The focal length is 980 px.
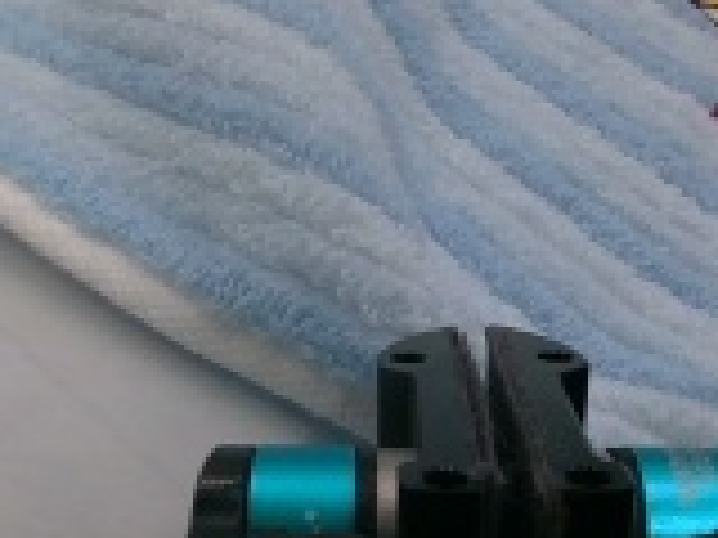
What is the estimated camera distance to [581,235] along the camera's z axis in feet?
0.475

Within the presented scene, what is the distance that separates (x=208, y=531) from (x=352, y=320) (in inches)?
1.45

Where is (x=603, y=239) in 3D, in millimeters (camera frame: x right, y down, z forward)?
(36, -4, 145)

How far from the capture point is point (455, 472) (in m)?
0.075

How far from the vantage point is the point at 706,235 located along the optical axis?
0.149m

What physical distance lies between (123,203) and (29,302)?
18 mm

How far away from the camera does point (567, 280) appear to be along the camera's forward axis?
13.4 centimetres

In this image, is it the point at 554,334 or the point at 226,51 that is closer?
the point at 554,334

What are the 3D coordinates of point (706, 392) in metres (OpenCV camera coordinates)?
(0.042, 0.015, 0.117)

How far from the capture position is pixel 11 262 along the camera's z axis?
127mm

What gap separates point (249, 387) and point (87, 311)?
0.082ft

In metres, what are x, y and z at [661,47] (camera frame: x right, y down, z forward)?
(0.054, -0.039, 0.176)

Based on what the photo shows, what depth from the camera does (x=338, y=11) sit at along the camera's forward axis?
156 millimetres

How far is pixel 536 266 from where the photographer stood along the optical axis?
13.7cm

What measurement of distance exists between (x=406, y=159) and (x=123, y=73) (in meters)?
0.043

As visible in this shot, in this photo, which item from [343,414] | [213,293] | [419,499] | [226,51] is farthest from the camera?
[226,51]

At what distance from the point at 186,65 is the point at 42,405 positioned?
5.6 centimetres

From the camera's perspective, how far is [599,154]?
0.156 metres

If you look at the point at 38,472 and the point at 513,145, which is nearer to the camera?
the point at 38,472

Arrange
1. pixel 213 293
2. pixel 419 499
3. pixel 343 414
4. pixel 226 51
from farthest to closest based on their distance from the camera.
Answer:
pixel 226 51 > pixel 213 293 > pixel 343 414 > pixel 419 499

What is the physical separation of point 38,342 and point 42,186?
23mm

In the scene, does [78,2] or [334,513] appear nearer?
[334,513]

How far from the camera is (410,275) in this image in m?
0.115
